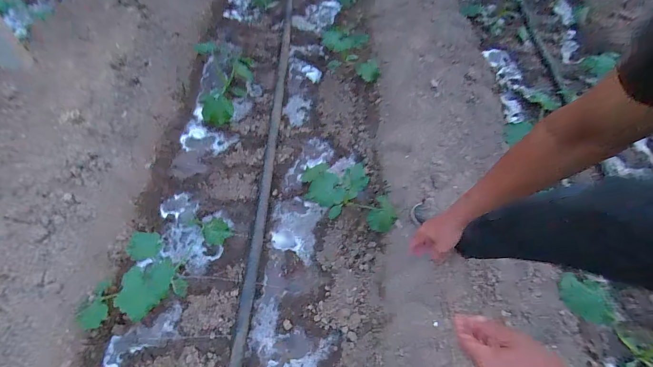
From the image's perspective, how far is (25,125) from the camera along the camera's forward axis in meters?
1.135

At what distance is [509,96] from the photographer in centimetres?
147.5

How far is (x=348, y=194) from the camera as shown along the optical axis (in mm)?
1107

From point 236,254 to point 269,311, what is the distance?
231 mm

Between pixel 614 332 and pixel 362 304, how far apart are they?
2.913ft

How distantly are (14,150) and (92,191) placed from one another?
0.418m

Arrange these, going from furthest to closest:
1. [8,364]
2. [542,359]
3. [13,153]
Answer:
1. [13,153]
2. [8,364]
3. [542,359]

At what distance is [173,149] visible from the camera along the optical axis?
1190 millimetres

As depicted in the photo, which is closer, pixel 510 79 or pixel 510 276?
pixel 510 276

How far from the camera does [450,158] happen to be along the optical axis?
123.8cm

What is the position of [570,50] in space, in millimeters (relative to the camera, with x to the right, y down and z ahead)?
(1557, -849, 1806)

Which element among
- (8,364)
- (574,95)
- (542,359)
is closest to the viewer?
(542,359)

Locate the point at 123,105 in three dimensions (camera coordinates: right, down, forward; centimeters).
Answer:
(-87.2, -33.4, 121.3)

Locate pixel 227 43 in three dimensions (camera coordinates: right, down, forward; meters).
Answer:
(-0.569, -0.801, 1.623)

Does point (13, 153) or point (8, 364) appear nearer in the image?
point (8, 364)

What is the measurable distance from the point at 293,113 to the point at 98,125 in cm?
81.5

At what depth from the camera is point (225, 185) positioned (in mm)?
1122

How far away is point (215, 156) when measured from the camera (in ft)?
3.859

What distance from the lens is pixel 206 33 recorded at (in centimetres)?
162.2

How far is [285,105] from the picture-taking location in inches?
54.27

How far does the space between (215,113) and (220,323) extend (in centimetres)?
86.7

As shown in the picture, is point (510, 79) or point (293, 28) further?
point (293, 28)

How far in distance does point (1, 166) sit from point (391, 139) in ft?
5.024
